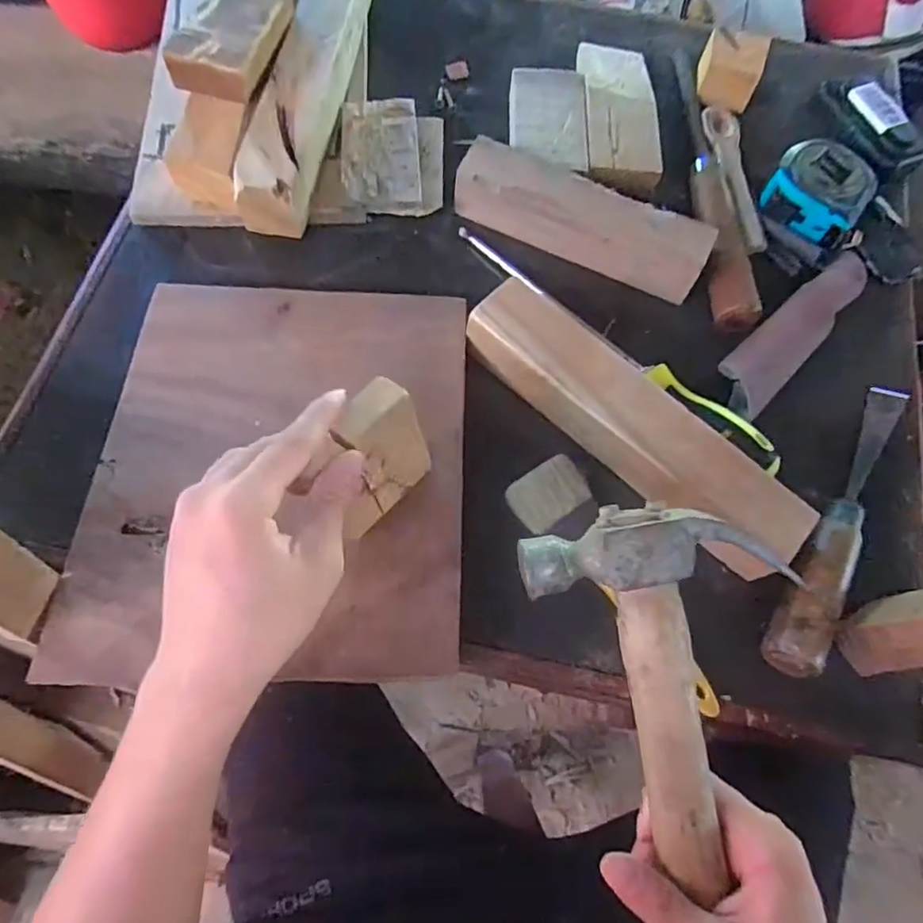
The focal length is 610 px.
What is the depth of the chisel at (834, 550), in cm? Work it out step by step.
Edge pixels: (882, 388), (787, 675)
Actual size ≈ 19.5 cm
Size in pixels = √((882 - 787)² + (675 - 388)²) = 302 px
Distance = focal length × actual size / size in pixels = 610 × 19.5 / 302 = 39.4 cm
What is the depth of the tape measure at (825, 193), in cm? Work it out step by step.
Edge pixels: (845, 146), (794, 234)
Actual size ≈ 7.9 cm
Size in pixels = √((845 - 794)² + (234 - 146)²) = 102 px
Distance = focal length × actual size / size in pixels = 610 × 7.9 / 102 = 47.2 cm
